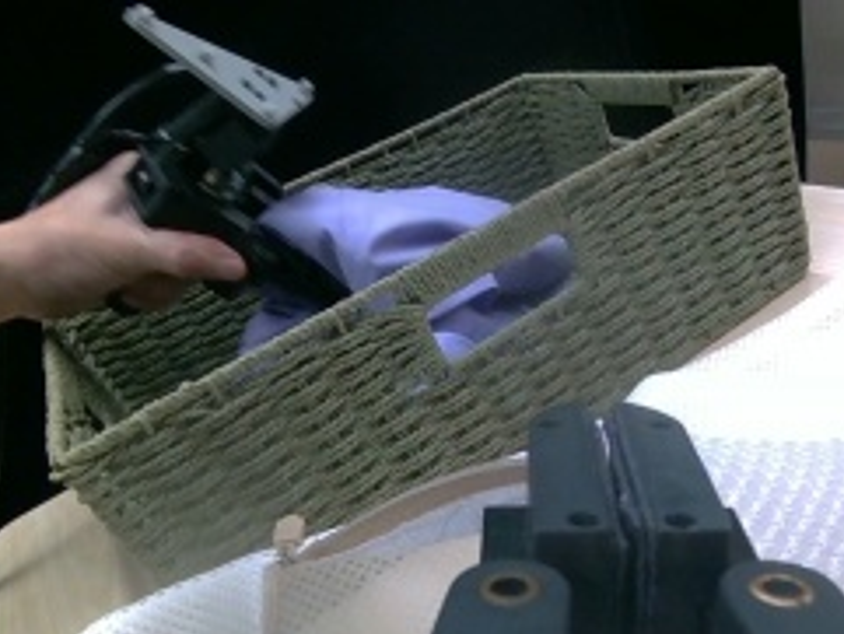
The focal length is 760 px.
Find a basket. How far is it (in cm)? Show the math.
Location: (614, 264)
Edges: (54, 478), (791, 136)
Span in pixels = √((791 - 54)² + (478 - 136)²) = 812 px
Real span ≈ 37.4 cm
Distance = focal length · real span / span in pixels = 760 · 37.4 / 812 = 35.0 cm
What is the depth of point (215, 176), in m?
0.382
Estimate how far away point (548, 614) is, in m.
0.068
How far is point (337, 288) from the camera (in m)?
0.418
